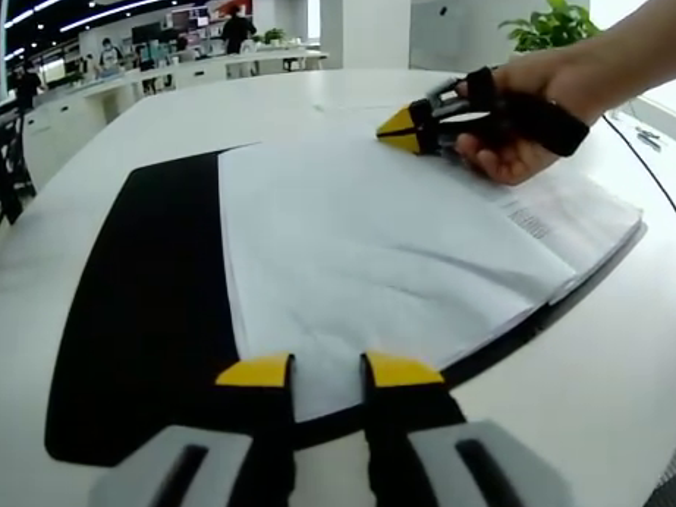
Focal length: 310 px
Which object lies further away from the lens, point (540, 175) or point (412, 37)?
point (412, 37)
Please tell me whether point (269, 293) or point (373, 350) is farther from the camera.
point (269, 293)
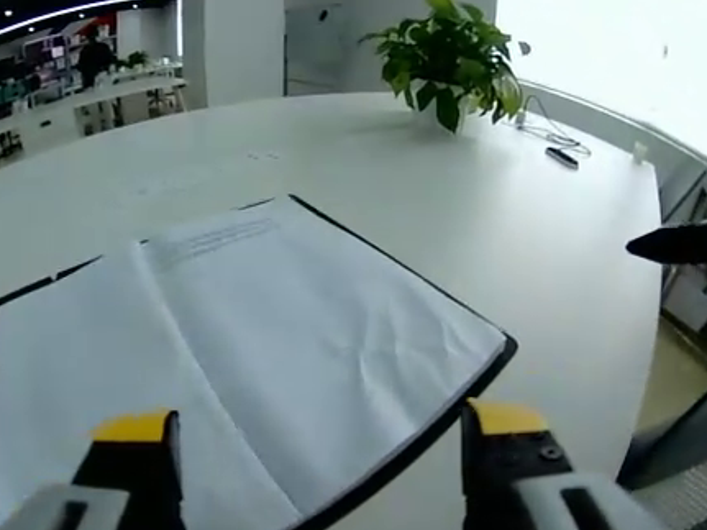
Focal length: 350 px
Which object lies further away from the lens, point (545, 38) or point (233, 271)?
point (545, 38)
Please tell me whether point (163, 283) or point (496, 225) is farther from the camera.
point (496, 225)
